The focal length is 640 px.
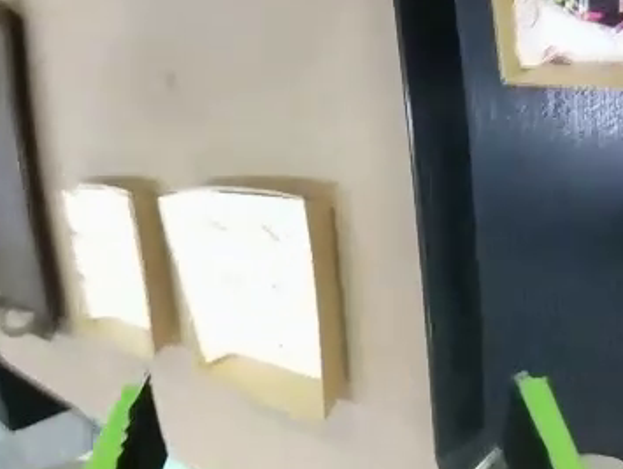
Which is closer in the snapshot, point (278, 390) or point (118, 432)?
point (118, 432)

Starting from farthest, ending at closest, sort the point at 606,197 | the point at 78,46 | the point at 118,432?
the point at 78,46, the point at 606,197, the point at 118,432

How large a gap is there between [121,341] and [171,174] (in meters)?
0.182

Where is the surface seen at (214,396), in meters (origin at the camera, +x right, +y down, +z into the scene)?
(-0.080, 0.134, 0.513)

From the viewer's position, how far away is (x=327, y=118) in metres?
0.365

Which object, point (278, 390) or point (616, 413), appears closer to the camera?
point (616, 413)

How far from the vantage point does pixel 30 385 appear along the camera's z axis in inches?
59.83

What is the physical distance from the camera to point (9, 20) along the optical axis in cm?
59.9

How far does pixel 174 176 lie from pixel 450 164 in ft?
0.811

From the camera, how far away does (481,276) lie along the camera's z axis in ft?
1.030

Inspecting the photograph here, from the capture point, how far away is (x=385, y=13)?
322 mm

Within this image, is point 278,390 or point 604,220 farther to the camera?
point 278,390

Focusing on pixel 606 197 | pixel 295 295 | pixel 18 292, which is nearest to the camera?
pixel 606 197

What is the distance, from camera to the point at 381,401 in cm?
39.0

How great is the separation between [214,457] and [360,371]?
0.710 feet

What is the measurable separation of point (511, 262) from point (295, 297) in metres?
0.155

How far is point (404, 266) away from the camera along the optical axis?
35.4 centimetres

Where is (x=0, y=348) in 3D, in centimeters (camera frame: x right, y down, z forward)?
(-48.6, 18.1, 90.5)

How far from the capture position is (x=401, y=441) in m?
0.388

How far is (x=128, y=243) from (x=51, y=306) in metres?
0.210

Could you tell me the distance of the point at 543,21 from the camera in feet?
0.762

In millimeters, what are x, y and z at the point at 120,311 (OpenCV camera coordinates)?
(-178, 72, 570)

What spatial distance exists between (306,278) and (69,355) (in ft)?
1.444
